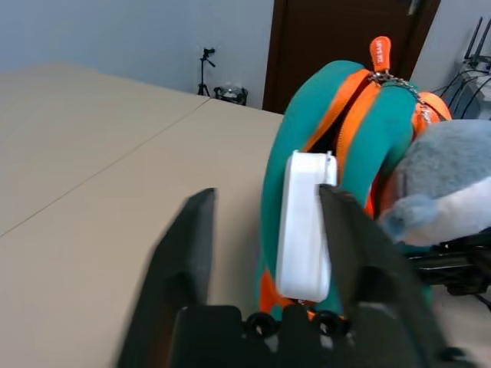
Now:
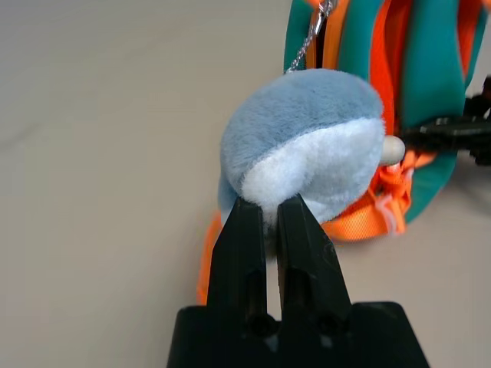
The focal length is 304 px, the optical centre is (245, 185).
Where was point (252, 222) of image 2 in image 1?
on the gripper
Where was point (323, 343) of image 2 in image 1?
on the gripper
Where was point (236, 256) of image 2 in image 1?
on the gripper
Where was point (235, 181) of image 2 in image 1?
moved
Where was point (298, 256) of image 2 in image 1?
on the gripper
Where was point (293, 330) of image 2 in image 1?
on the gripper
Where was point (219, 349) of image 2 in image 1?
on the gripper
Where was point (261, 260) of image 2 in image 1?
on the gripper
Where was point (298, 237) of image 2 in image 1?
on the gripper
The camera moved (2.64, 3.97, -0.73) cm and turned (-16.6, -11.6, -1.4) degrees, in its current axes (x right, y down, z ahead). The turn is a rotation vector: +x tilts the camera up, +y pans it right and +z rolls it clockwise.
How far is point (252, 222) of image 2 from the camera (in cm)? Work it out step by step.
In image 1: it moves with the camera, so can't triangulate
Depth by eye ~ 10.4 cm
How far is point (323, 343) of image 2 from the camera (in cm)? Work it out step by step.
In image 1: it moves with the camera, so can't triangulate
Depth by eye ~ 6.1 cm
